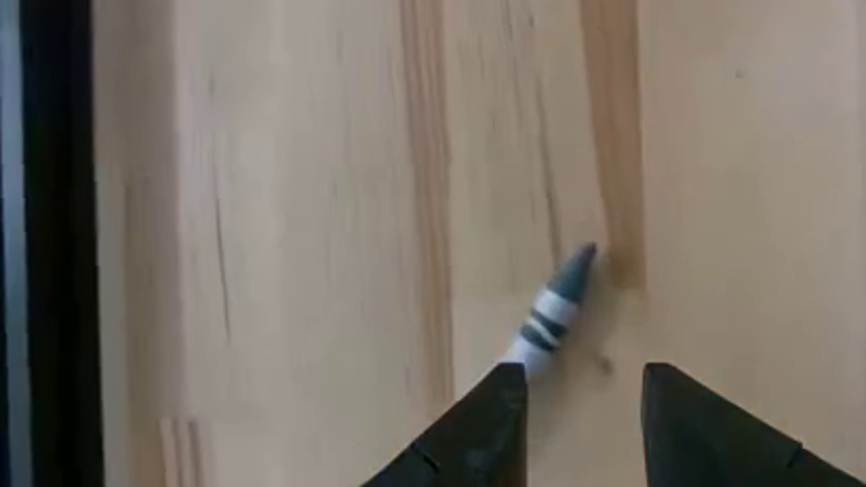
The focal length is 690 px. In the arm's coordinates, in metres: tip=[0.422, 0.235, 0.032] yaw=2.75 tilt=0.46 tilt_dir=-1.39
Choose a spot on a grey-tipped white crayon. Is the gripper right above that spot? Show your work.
Grey-tipped white crayon: pixel (536, 344)
Going straight down, the gripper lands at: (623, 376)
Gap right in the picture ≈ -0.018 m
Gap up in the picture ≈ 0.007 m
Picture right, in the arm's axes = (cos(yaw), sin(yaw)) = (cos(2.75), sin(2.75)) = (-0.924, 0.382)
Picture up, in the arm's axes = (-sin(yaw), cos(yaw)) = (-0.382, -0.924)
Move = gap right × picture right + gap up × picture up = -0.018 × (-0.924, 0.382) + 0.007 × (-0.382, -0.924) = (0.014, -0.013) m
Goal = tip + move = (0.422, 0.235) + (0.014, -0.013) = (0.436, 0.222) m
Distance to move = √(0.014² + (-0.013)²) = 0.019 m
Lined up (within 0.02 m)? 0.019 < 0.02, so yes
